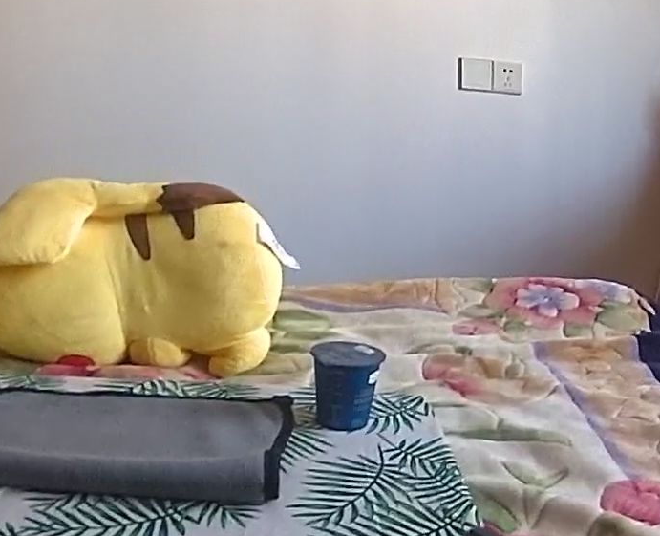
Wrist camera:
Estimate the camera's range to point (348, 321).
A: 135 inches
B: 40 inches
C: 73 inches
B
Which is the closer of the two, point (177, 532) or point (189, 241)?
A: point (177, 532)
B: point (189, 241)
A
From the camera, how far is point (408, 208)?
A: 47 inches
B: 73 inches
B
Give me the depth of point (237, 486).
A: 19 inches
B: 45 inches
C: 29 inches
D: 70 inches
A
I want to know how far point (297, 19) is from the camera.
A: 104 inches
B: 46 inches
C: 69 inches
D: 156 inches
C
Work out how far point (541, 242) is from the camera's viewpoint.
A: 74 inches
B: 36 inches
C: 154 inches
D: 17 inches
A
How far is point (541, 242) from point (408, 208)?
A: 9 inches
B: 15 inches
B
